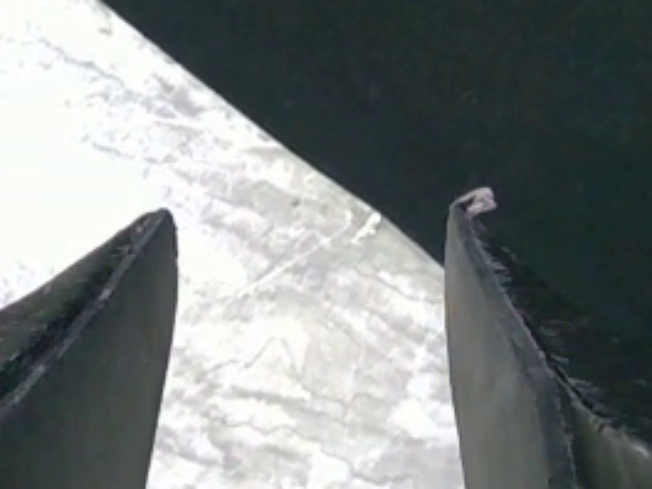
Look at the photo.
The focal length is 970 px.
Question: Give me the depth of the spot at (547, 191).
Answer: Roughly 25.3 centimetres.

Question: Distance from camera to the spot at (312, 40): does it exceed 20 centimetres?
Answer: Yep.

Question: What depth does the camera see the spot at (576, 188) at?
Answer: Roughly 25.1 centimetres.

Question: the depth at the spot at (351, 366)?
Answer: Roughly 27.0 centimetres.

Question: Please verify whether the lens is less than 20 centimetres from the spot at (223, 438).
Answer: Nope.

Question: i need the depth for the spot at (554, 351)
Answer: Roughly 9.4 centimetres.

